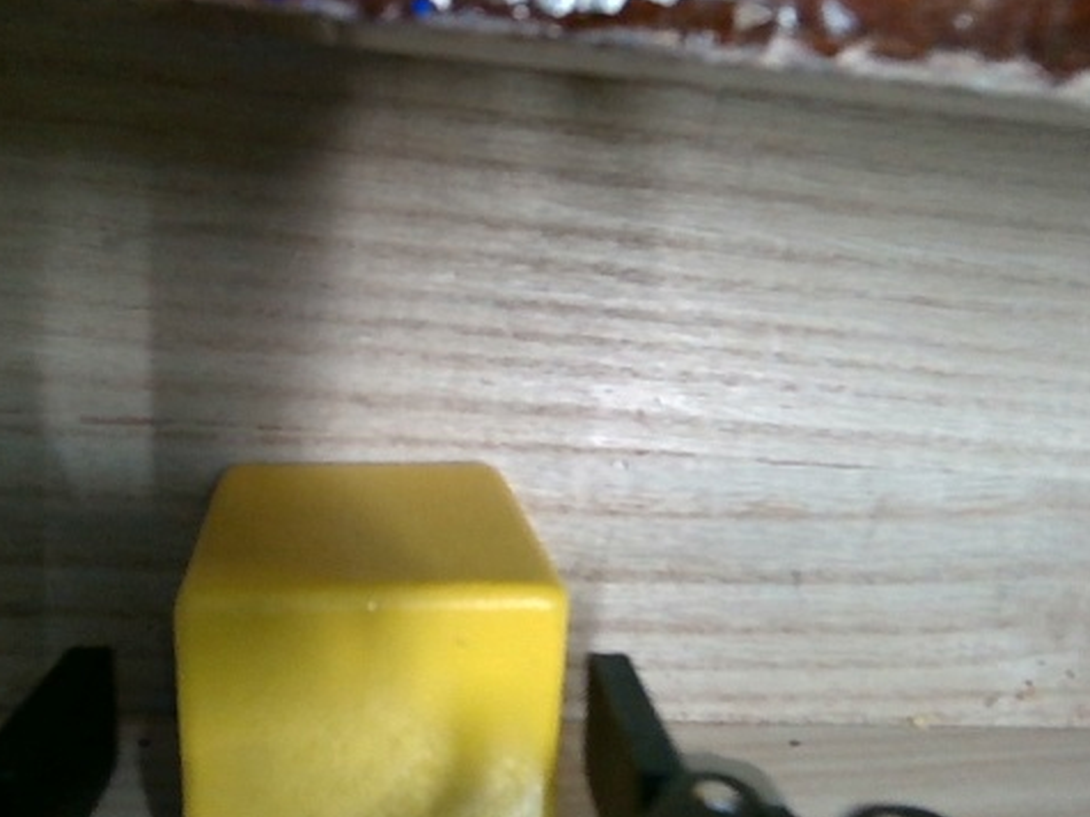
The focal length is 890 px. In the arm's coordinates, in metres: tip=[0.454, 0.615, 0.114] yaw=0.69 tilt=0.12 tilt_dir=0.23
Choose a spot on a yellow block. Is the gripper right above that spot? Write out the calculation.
Yellow block: pixel (370, 678)
Going straight down, the gripper lands at: (357, 682)
Gap right in the image: about 0.000 m
Gap up in the image: about 0.026 m
Image right, in the arm's axes = (cos(yaw), sin(yaw)) = (cos(0.69), sin(0.69)) = (0.771, 0.637)
Image up, in the arm's axes = (-sin(yaw), cos(yaw)) = (-0.637, 0.771)
Move = gap right * image right + gap up * image up = 0.000 * (0.771, 0.637) + 0.026 * (-0.637, 0.771) = (-0.017, 0.020) m
Target = tip + move = (0.454, 0.615) + (-0.017, 0.020) = (0.437, 0.635) m
Distance to move = sqrt((-0.017)^2 + 0.020^2) = 0.026 m
Lined up (within 0.02 m)? 0.026 >= 0.02, so no
